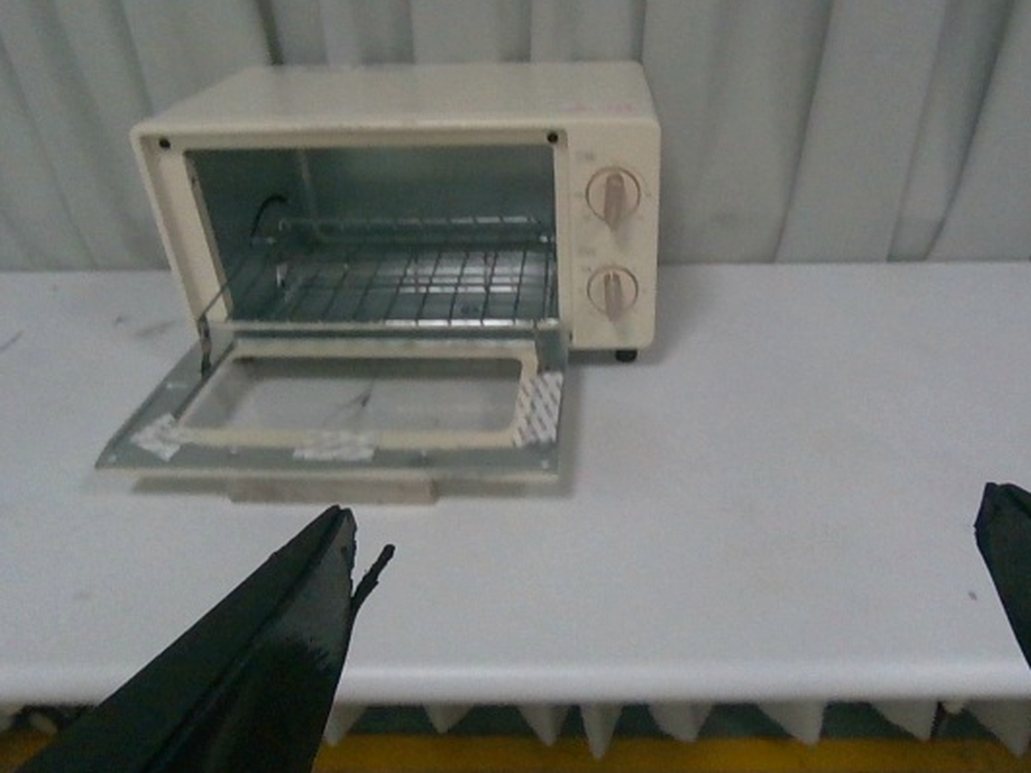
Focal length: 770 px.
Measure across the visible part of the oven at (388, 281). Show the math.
Actual span ~ 35.6 cm
Endpoints: (179, 281), (654, 281)
Span in pixels = 654 - 179 = 475 px
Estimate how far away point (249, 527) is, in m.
0.469
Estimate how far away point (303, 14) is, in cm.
66.5
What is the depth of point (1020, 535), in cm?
9.2
